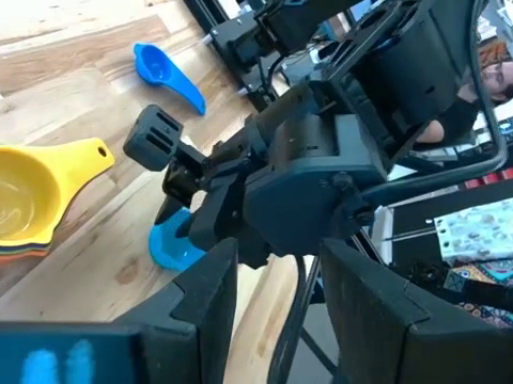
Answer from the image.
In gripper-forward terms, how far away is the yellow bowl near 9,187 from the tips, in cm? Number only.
14.8
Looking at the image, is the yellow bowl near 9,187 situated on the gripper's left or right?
left
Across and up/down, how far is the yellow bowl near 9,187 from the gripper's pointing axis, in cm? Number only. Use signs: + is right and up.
-19.4, -2.8
